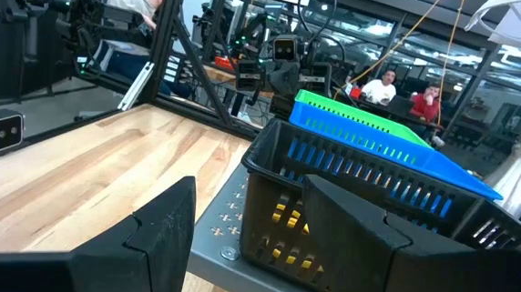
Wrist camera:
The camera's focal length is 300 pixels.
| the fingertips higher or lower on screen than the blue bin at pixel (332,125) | Lower |
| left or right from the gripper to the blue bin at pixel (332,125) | Right |
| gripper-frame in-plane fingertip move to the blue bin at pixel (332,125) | Right: 99 mm and down: 38 mm |
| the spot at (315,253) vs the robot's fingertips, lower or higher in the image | Lower |
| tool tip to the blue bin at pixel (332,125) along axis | 204 mm |
